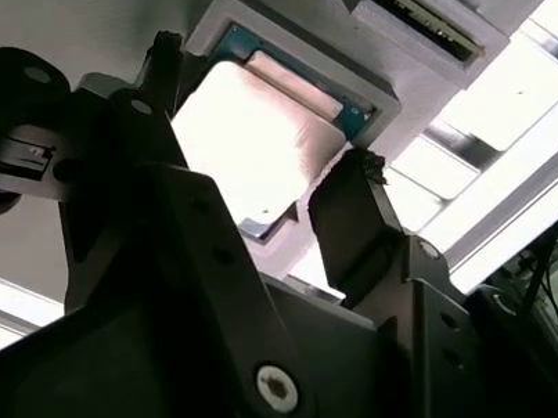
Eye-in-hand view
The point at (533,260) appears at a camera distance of 47.6 inches.
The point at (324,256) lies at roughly 5.5 inches from the camera.
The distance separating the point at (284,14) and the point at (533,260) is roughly 47.1 inches.
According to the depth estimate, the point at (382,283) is 4.5 inches from the camera.
